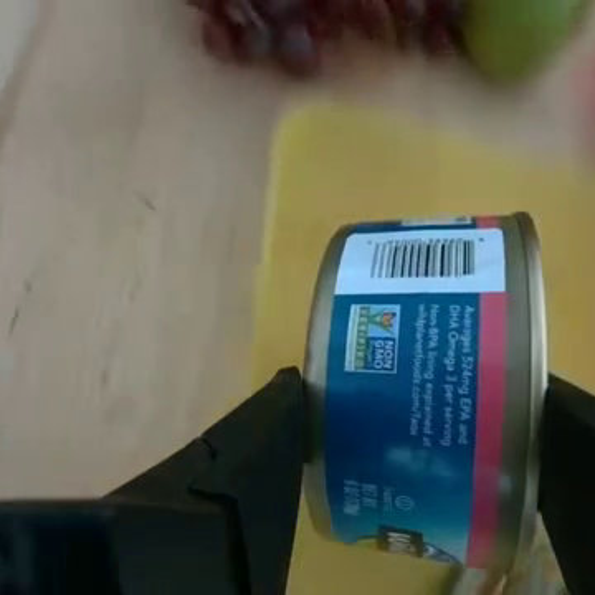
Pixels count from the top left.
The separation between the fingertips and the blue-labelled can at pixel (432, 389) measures 1.8 cm.
